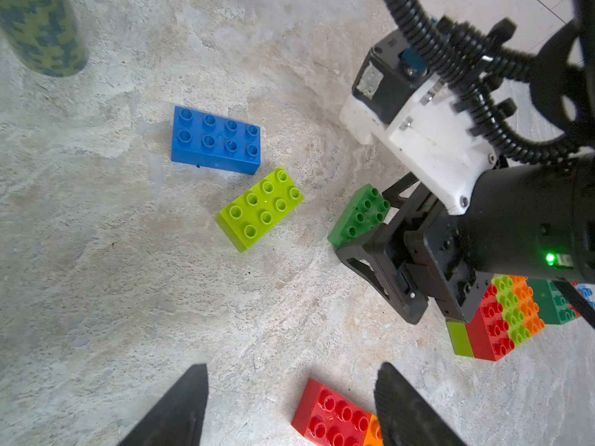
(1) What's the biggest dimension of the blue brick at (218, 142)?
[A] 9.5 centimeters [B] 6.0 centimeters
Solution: [B]
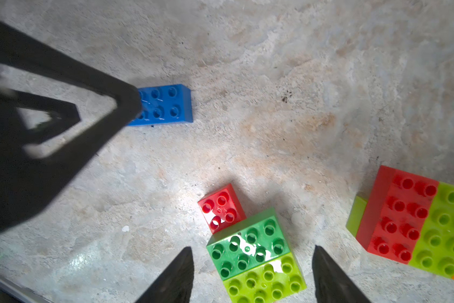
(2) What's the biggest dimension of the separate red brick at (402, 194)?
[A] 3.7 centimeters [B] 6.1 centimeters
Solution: [B]
